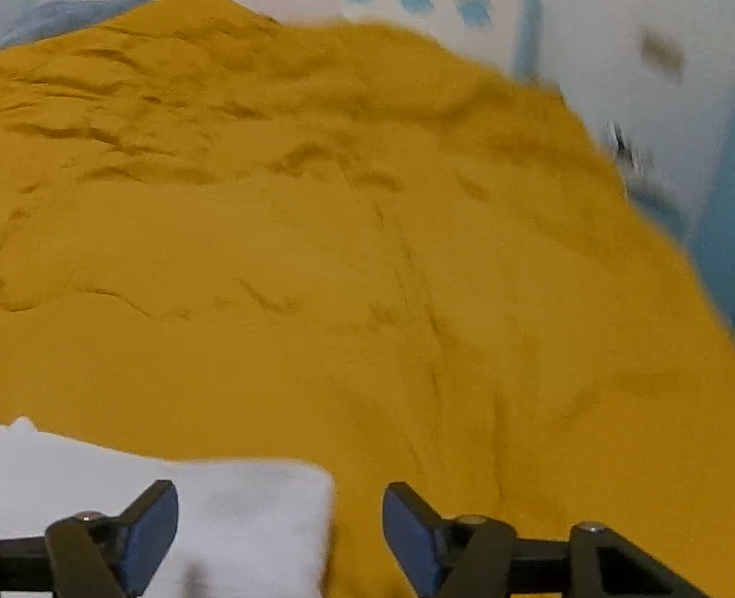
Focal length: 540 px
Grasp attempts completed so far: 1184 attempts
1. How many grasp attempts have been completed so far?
So far, 1184 grasp attempts have been completed.
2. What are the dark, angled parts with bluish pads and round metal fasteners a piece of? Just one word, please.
Gripper
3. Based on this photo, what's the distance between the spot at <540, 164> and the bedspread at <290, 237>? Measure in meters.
0.575
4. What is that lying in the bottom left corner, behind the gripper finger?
A white cloth
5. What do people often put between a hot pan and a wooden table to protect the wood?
A trivet
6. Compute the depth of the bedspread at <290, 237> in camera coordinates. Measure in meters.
0.436
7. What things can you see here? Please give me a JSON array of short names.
["mustard-yellow fabric cover", "white cloth", "two gripper fingers", "pale wall"]
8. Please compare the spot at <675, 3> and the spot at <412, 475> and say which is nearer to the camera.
spot at <412, 475>
